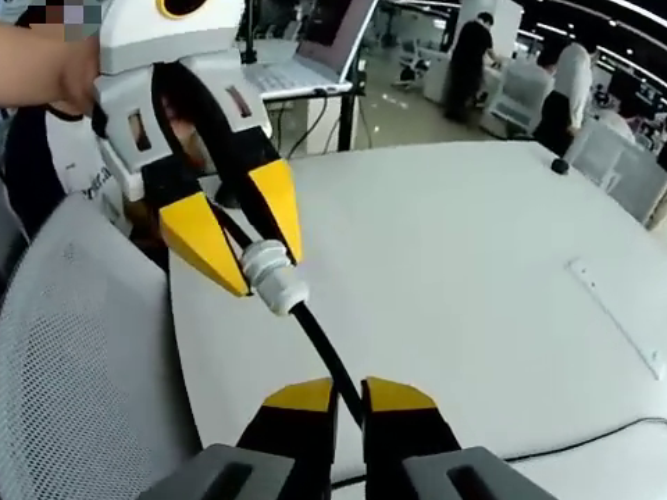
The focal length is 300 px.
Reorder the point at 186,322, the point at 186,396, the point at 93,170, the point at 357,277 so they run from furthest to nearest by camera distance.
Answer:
1. the point at 93,170
2. the point at 357,277
3. the point at 186,322
4. the point at 186,396

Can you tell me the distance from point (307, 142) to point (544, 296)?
192.6 centimetres

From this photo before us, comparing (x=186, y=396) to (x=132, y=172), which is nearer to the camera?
(x=132, y=172)

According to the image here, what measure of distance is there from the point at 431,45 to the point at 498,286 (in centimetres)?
554.7

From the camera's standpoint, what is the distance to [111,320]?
223 millimetres

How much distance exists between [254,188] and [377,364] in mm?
220

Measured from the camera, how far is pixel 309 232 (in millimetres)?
408

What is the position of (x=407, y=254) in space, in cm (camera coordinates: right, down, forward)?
(10.1, 0.7, 39.1)

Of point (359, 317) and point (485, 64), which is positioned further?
point (485, 64)

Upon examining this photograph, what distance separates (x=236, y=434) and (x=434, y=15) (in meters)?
6.126

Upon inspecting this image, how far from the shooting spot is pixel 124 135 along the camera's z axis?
98 millimetres

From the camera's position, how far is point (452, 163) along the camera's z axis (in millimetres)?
614

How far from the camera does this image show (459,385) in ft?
0.845

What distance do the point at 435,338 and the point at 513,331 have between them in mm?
110

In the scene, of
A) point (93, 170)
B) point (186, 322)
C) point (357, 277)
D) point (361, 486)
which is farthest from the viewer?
point (93, 170)

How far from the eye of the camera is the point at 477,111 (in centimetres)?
309.0

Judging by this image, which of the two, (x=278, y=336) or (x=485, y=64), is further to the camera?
(x=485, y=64)

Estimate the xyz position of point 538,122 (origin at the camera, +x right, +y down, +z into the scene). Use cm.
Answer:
(185.8, -113.5, 200.9)

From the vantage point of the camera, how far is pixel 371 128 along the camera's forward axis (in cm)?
264.7

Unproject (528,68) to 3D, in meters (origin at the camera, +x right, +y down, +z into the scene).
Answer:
(1.798, -1.655, 1.880)

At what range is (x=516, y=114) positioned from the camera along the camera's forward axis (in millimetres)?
2168

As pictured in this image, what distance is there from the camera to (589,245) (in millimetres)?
443

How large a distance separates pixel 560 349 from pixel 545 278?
0.130 meters
